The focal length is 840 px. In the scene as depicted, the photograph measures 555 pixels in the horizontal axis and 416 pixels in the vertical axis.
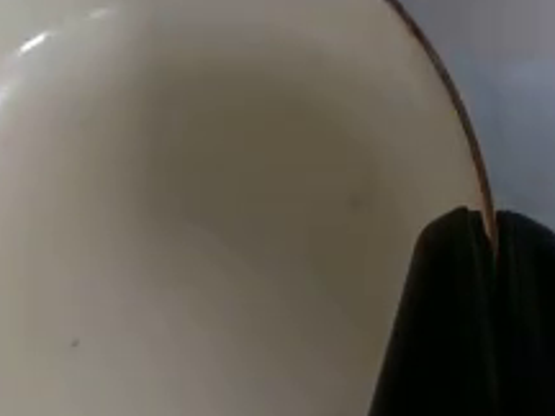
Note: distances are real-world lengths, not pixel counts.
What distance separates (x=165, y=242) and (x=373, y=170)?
0.05 meters

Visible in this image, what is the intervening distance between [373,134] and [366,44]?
0.02 metres

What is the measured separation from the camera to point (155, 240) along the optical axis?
18.9 centimetres

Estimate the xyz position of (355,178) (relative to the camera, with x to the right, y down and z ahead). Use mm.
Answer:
(16, -6, 165)

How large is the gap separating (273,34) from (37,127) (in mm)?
60

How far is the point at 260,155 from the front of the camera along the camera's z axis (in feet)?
0.58

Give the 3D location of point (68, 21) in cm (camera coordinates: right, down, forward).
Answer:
(-4.2, -3.8, 18.9)

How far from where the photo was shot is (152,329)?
187mm

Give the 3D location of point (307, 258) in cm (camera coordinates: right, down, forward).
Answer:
(0.6, 1.0, 17.2)

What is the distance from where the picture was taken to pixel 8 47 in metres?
0.19

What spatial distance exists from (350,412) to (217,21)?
82 millimetres

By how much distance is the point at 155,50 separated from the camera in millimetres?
185

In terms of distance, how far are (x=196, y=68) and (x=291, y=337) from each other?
0.06m

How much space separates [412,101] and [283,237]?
41 millimetres

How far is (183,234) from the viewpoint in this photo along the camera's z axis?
186mm

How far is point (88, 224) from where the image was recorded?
0.19 metres

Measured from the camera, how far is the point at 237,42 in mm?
175

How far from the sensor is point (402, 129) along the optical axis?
15.5 centimetres
